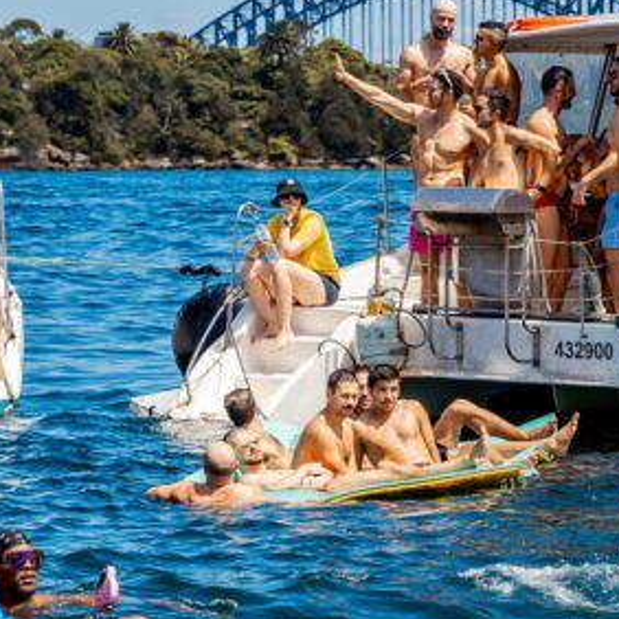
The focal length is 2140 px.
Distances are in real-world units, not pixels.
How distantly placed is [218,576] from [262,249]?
546 centimetres

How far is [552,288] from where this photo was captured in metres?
16.7

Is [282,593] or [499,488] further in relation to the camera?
[499,488]

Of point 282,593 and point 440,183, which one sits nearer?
point 282,593

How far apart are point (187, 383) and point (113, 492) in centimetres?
330

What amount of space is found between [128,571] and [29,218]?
50.9 meters

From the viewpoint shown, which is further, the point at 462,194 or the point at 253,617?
the point at 462,194

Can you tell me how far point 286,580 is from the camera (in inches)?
497

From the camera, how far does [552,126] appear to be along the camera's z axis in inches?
655

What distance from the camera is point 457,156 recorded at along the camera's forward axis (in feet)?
54.9

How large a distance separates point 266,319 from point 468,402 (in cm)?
214

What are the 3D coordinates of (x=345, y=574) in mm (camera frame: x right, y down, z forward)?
(216, 1558, 12715)

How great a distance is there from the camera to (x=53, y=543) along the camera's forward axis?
14.0 meters

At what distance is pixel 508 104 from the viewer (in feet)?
54.8

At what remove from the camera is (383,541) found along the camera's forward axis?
13662mm

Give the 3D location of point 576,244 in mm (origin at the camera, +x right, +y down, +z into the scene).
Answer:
(2005, -485, 16025)

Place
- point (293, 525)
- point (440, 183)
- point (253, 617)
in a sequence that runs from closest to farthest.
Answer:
point (253, 617) → point (293, 525) → point (440, 183)

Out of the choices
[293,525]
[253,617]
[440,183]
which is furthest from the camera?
[440,183]

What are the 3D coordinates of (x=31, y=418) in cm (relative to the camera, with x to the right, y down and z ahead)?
(-252, 98, 1965)

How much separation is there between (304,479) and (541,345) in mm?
2208

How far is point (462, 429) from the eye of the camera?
54.4 feet

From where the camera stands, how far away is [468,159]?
661 inches

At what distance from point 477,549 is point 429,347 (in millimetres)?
3611
